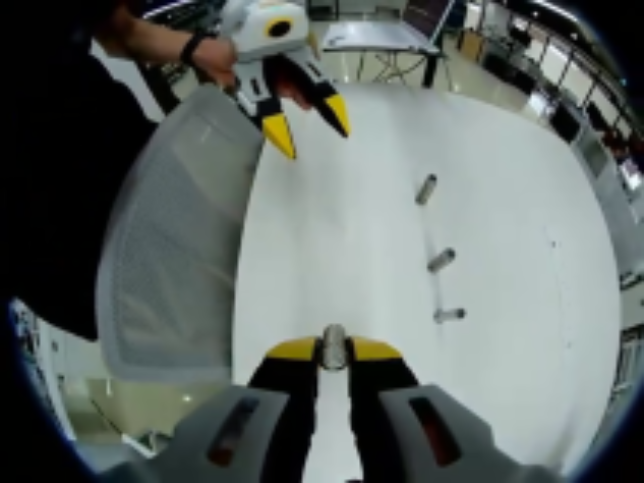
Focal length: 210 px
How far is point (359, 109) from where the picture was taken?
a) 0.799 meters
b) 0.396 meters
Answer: b
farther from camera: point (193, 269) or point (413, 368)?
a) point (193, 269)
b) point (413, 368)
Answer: a
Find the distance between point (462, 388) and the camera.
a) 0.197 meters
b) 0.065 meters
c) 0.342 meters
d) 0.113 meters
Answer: a
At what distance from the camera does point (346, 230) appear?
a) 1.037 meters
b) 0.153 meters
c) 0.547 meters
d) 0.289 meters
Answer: d
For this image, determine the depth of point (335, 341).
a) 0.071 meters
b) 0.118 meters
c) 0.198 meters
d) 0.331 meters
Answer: b
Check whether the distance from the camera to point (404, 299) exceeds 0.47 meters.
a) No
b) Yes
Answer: a
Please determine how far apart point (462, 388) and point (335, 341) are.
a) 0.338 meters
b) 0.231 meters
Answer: b
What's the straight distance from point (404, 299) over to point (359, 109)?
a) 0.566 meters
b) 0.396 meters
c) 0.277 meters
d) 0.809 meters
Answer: b
